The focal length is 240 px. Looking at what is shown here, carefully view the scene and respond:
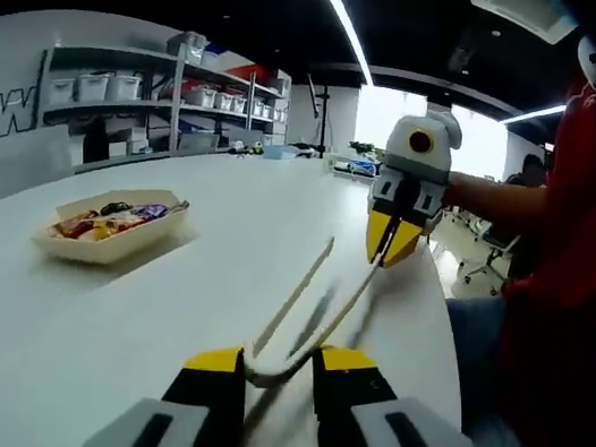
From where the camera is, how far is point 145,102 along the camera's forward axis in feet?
5.68

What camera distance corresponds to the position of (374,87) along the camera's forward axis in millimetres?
4967

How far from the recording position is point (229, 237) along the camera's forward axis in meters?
0.28

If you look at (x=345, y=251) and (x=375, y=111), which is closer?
(x=345, y=251)

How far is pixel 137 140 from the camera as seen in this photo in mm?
2061

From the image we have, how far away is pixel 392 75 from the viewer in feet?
13.76

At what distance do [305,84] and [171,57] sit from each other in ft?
13.66

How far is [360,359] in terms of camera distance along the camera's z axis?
88 mm

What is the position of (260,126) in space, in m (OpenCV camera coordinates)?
(-0.712, -1.931, 4.408)

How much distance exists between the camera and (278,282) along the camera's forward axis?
0.658 feet

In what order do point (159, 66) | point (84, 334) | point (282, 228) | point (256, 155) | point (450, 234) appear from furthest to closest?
point (450, 234) > point (159, 66) > point (256, 155) > point (282, 228) > point (84, 334)

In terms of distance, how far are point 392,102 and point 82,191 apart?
600.0 cm

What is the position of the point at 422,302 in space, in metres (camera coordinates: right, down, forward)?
(0.117, 0.071, 0.193)

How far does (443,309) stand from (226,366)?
198 mm

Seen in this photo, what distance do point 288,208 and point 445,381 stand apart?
0.35 meters

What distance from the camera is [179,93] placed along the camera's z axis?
203.4cm

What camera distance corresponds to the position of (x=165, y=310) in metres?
0.14

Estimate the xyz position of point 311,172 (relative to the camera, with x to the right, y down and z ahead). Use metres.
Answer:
(0.055, -0.208, 0.963)

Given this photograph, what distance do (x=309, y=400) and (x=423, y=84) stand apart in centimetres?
623.3

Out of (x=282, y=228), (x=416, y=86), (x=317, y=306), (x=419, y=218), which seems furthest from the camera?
(x=416, y=86)

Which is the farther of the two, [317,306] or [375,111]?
[375,111]

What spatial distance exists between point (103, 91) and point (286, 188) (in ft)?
6.71

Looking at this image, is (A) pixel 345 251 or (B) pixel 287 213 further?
(B) pixel 287 213
